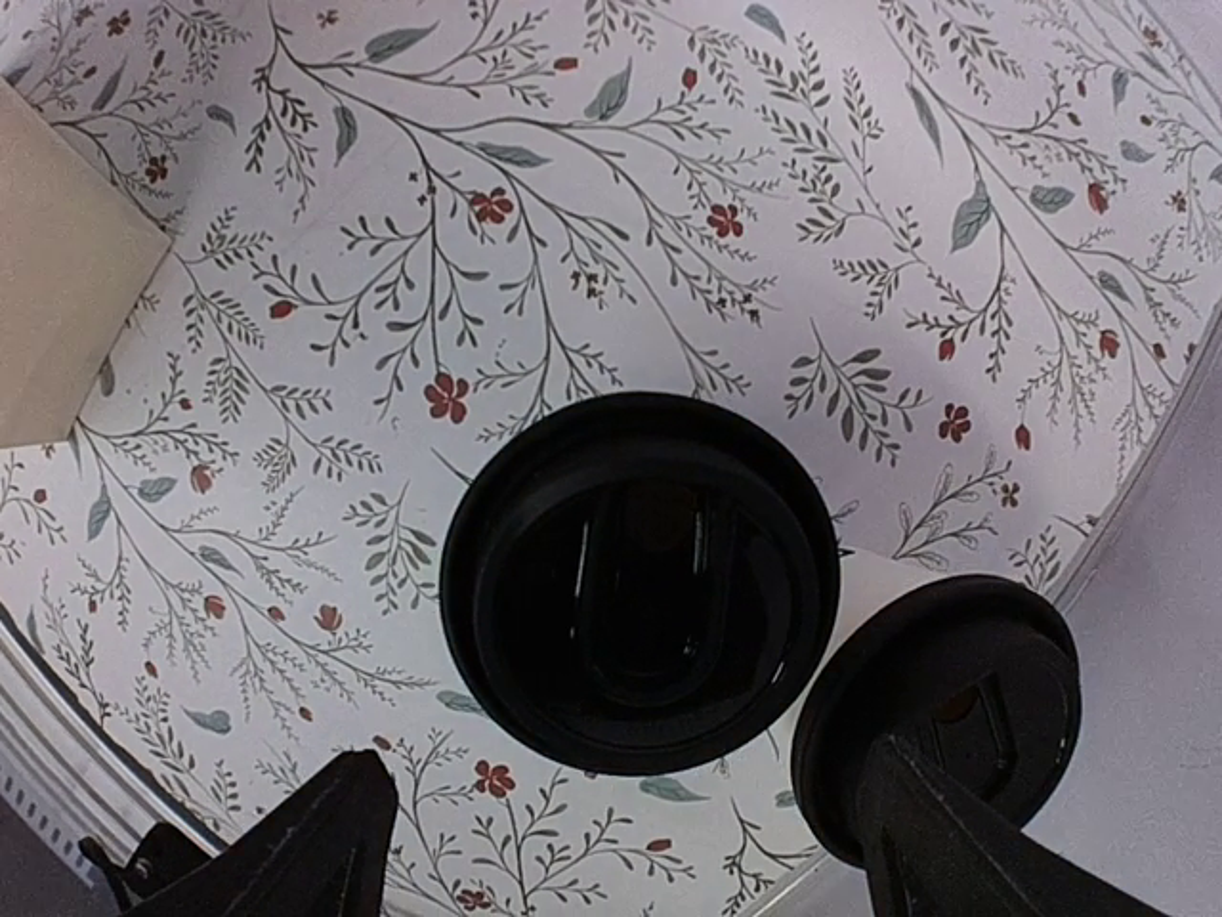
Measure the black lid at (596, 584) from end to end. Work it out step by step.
Actual size ≈ 8.5 cm
Edge pixels: (442, 584), (837, 584)
Size in pixels = 837 − 442 = 395 px
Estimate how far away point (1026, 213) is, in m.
0.244
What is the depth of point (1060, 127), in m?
0.241
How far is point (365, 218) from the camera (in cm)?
23.3
